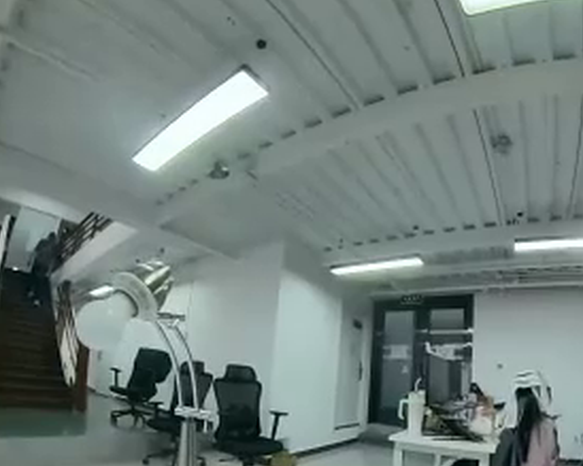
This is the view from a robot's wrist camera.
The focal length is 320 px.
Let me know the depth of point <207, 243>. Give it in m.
4.44
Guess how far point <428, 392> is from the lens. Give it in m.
1.72
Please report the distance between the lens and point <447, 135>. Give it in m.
2.37
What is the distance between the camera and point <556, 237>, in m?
2.55
